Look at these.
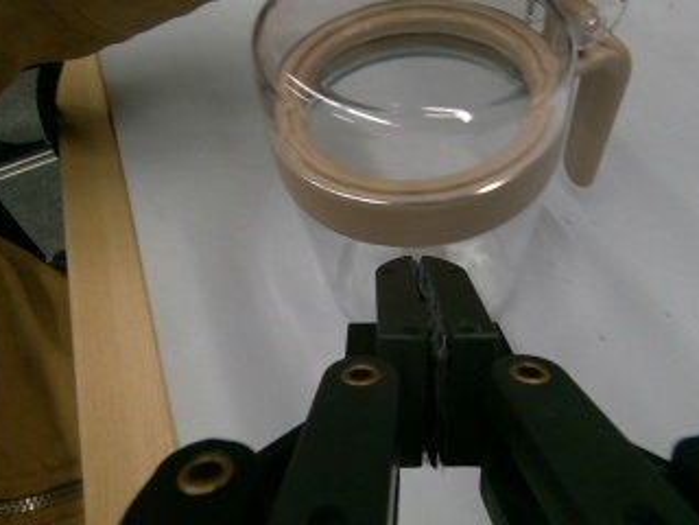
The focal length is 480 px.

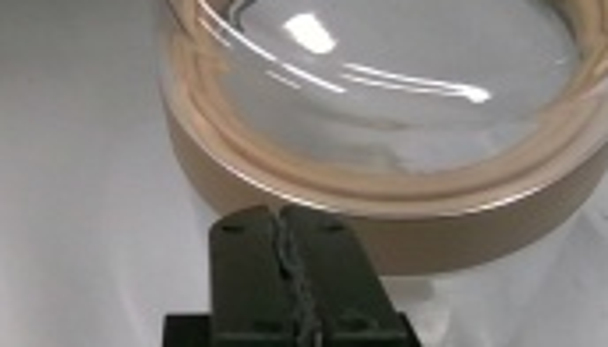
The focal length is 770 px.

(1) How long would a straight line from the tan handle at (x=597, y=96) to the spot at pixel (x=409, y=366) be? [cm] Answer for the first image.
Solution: 11.8 centimetres
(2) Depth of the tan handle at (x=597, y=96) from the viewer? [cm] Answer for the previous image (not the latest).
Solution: 14.3 centimetres
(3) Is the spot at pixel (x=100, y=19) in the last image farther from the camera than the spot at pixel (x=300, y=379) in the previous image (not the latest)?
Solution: Yes
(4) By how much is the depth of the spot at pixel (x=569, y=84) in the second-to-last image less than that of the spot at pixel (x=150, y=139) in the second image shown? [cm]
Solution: 12.1 centimetres
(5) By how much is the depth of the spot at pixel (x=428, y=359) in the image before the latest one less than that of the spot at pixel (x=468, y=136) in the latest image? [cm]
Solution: 4.4 centimetres
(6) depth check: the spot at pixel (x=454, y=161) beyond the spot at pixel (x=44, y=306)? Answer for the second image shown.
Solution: No
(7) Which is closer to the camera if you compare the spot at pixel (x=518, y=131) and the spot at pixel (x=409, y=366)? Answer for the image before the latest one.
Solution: The spot at pixel (x=409, y=366)
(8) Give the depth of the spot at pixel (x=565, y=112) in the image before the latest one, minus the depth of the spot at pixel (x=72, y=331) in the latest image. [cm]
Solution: -8.6 centimetres
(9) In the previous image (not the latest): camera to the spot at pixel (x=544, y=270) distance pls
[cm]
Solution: 19.0 centimetres
